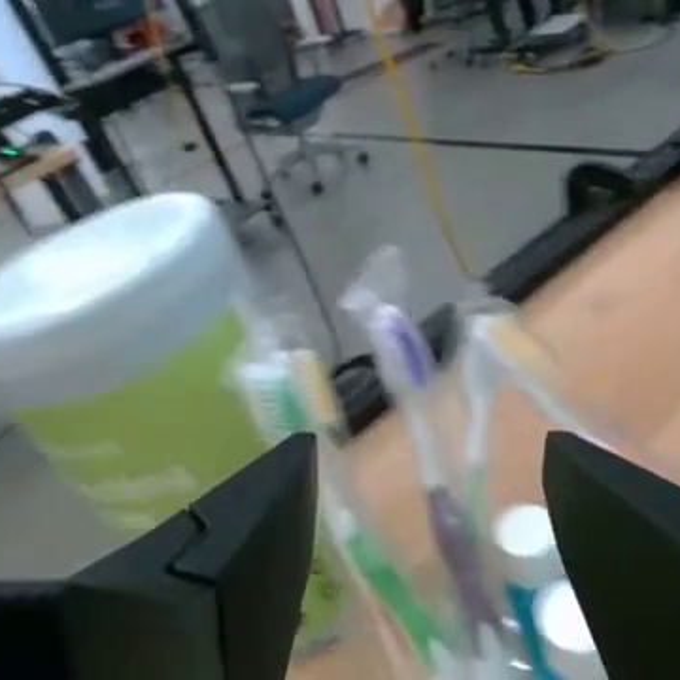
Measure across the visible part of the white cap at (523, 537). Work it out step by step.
True size ≈ 2.7 cm
Edges: (515, 505), (537, 585)
Size in pixels = √((537 - 515)² + (585 - 505)²) = 83 px
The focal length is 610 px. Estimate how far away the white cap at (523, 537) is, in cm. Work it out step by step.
Distance = focal length · true size / size in pixels = 610 · 2.7 / 83 = 19.8 cm
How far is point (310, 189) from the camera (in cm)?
356.9
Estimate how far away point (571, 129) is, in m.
3.07
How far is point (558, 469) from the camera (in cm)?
9.9
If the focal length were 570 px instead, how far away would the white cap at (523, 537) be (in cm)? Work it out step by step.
Distance = focal length · true size / size in pixels = 570 · 2.7 / 83 = 18.5 cm
